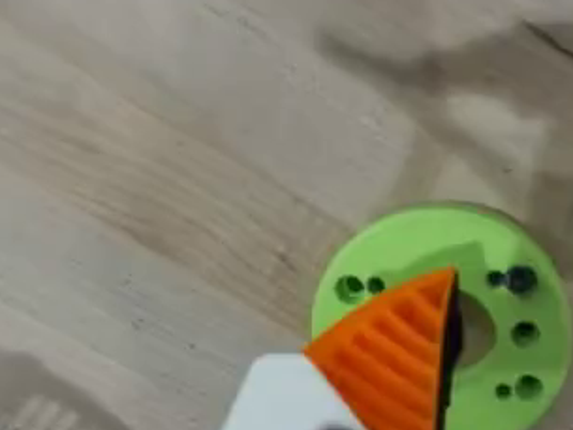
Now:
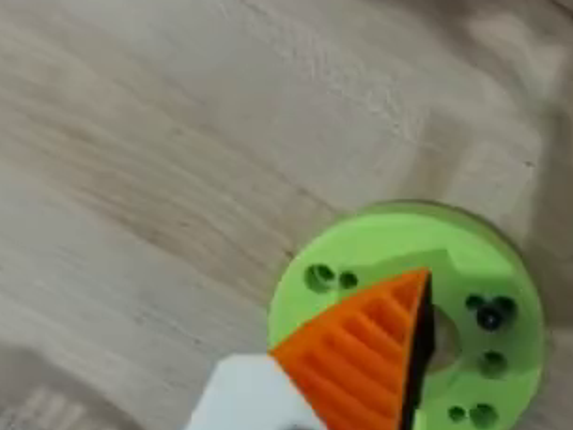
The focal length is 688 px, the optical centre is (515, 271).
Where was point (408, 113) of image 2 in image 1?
[396, 125]
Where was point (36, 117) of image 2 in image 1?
[48, 131]
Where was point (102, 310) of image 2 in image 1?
[100, 316]
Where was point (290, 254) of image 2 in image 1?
[284, 258]
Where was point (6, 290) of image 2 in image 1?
[7, 297]
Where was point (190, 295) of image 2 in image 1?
[186, 300]
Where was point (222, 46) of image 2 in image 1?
[226, 65]
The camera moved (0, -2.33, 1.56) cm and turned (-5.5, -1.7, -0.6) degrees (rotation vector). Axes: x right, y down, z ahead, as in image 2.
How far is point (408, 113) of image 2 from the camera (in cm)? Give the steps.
Same point in image 1: (396, 125)
Lens distortion: small
With the camera's turn undone = (396, 125) rotated by (5.5, 1.7, 0.6) degrees = (416, 54)
Disparity in y = 54 - 113 = -59 px
Pixels from centre = 54 - 271 = -217 px
Depth = (focal length · move down - pixels from centre · move ahead) / disparity = (688 · (-2.33) - (-217) · 1.56) / (-59) = (-1603.04 - (-338.52)) / (-59) = -1264.52 / (-59) = 21.4 cm
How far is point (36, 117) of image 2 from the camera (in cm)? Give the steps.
Same point in image 1: (48, 131)
Lens distortion: small
With the camera's turn undone = (48, 131) rotated by (5.5, 1.7, 0.6) degrees = (68, 59)
Disparity in y = 59 - 117 = -58 px
Pixels from centre = 59 - 271 = -212 px
Depth = (focal length · move down - pixels from centre · move ahead) / disparity = (688 · (-2.33) - (-212) · 1.56) / (-58) = (-1603.04 - (-330.72)) / (-58) = -1272.32 / (-58) = 21.9 cm
